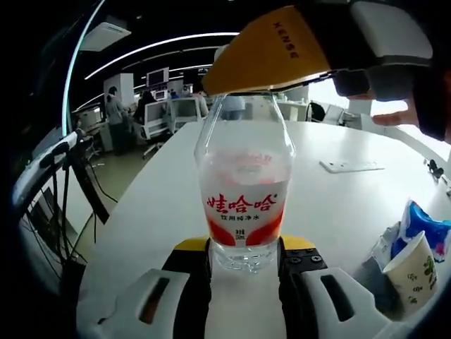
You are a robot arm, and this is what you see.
I want to know how far the white power strip at (334, 167) is from the camera. Use a full sentence.

The picture puts the white power strip at (334, 167) at a depth of 12.6 inches.

The bottle at (244, 152) — how wide is it in reality? Use a full sentence.

To grasp the bottle at (244, 152), the gripper must open about 1.8 inches.

How far off is the bottle at (244, 152) from whoever took this picture? Use a full sentence.

In this image, the depth of the bottle at (244, 152) is roughly 2.6 inches.

